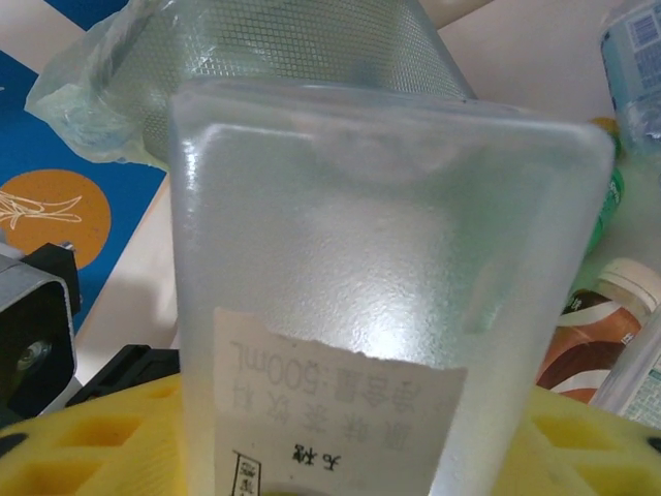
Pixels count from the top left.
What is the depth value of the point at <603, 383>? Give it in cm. 18.4 cm
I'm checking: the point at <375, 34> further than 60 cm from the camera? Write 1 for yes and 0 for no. 0
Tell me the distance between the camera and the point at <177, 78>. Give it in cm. 22.0 cm
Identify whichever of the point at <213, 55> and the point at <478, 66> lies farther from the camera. The point at <478, 66>
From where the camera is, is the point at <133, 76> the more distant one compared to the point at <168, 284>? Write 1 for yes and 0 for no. 0
